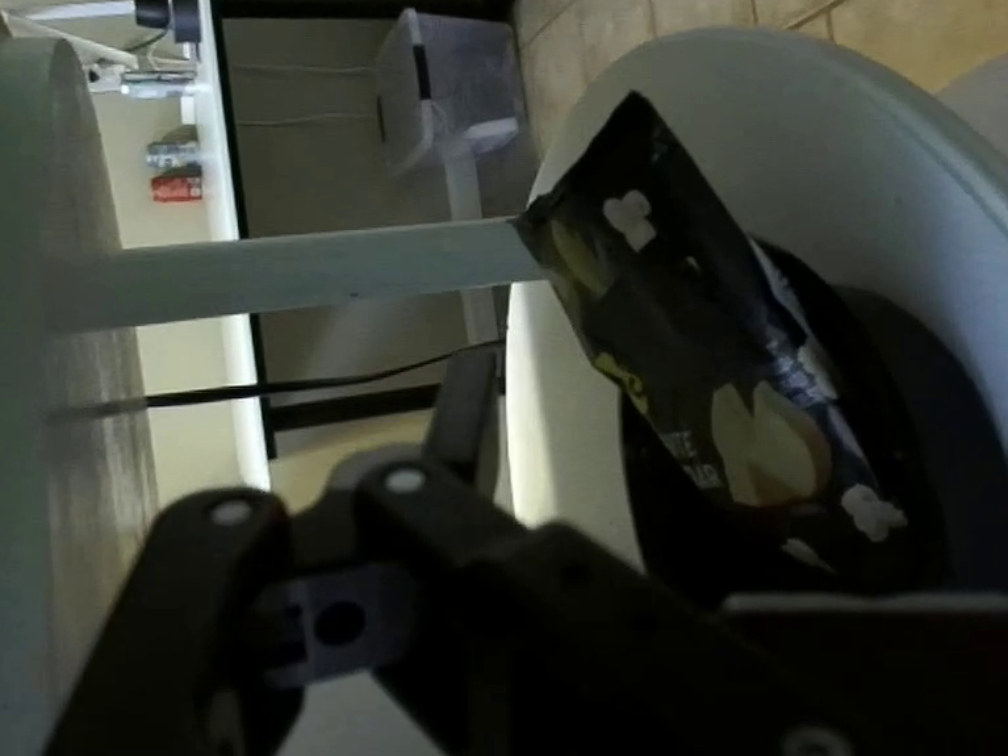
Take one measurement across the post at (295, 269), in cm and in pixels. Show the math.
Physical size ≈ 3.2 cm
Endpoints: (292, 235), (300, 308)
Apparent size = √((300 - 292)² + (308 - 235)²) = 73 px
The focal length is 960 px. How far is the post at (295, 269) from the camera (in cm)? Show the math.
Depth = focal length · physical size / apparent size = 960 · 3.2 / 73 = 42.1 cm
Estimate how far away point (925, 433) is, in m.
0.269
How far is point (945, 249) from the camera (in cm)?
29.2
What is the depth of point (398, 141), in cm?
264.7
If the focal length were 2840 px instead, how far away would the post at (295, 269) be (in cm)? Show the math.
Depth = focal length · physical size / apparent size = 2840 · 3.2 / 73 = 124.5 cm
